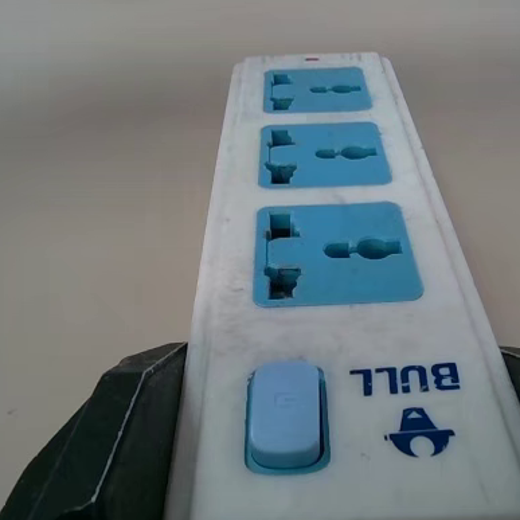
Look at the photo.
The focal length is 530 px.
- the switch @ x=284, y=422 width across (inches): 0.4
- distance camera to the switch @ x=284, y=422 (inches): 3.0
